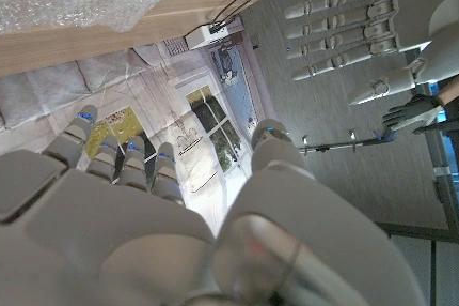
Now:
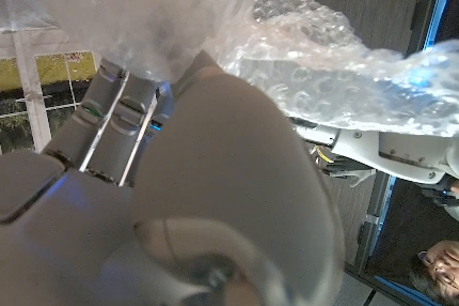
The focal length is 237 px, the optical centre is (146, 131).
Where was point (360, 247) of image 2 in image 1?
[445, 206]
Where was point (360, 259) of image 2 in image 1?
[452, 219]
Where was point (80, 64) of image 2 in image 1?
[124, 123]
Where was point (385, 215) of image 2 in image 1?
[456, 163]
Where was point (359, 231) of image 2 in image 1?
[435, 189]
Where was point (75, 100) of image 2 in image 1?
hidden
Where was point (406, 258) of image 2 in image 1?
out of view
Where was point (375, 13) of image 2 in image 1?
out of view
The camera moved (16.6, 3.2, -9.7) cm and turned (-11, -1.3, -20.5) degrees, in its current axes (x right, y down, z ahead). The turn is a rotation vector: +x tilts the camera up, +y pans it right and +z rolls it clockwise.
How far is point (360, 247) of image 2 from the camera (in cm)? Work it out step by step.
Same point in image 1: (445, 206)
Lens distortion: small, but non-square pixels can throw off triangulation
Estimated depth ≈ 153.9 cm
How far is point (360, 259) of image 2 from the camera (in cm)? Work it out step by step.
Same point in image 1: (452, 219)
Lens distortion: small, but non-square pixels can throw off triangulation
Estimated depth ≈ 154.6 cm
